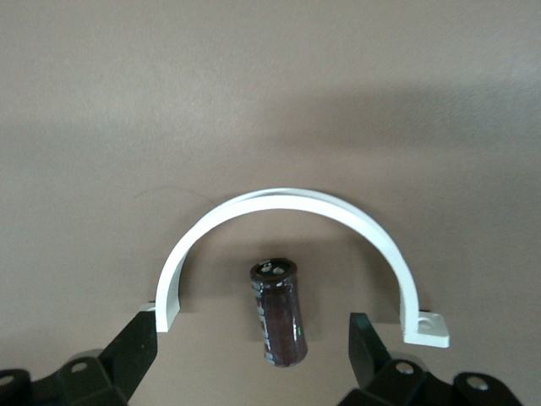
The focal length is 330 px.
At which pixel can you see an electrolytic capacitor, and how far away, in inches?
<277, 312>, 8 inches
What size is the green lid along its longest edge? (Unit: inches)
I don't see the green lid anywhere in the frame.
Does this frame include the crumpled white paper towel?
no
